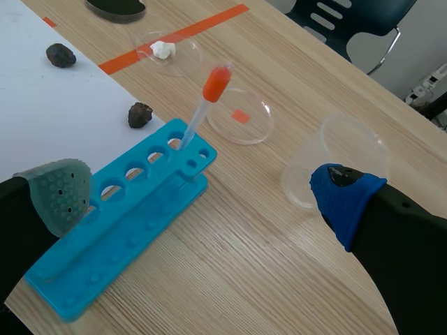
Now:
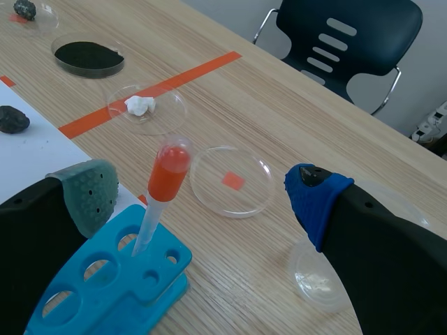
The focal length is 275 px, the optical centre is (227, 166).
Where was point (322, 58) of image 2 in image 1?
[325, 15]
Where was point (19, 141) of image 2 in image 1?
[69, 74]
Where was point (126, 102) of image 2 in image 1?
[151, 46]
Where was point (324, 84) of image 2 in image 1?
[325, 42]
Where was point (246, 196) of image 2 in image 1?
[250, 129]
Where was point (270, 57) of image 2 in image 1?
[275, 11]
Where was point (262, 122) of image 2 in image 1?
[265, 71]
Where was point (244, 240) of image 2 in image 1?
[248, 160]
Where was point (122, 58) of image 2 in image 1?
[144, 6]
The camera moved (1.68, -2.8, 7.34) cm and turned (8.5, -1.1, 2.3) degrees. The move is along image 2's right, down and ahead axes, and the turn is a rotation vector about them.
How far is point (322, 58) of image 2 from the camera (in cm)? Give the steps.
Match in image 1: (325, 15)
Lens distortion: small
With the camera's turn undone = (325, 15) rotated by (-8.5, 1.1, -2.3) degrees = (319, 60)
Shift in x = 319 - 322 = -3 px, too small to triangulate
Depth by eye: about 104.3 cm
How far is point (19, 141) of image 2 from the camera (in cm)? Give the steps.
Match in image 1: (69, 74)
Lens distortion: small
With the camera's turn undone = (69, 74) rotated by (-8.5, 1.1, -2.3) degrees = (79, 124)
Shift in x = 79 - 19 = 60 px
Pixels from centre = 79 - 227 = -148 px
Depth = (focal length * move right - pixels from centre * move ahead) / shift = (275 * 1.68 - (-148) * 7.34) / 60 = (462 - (-1086.32)) / 60 = 1548.32 / 60 = 25.8 cm
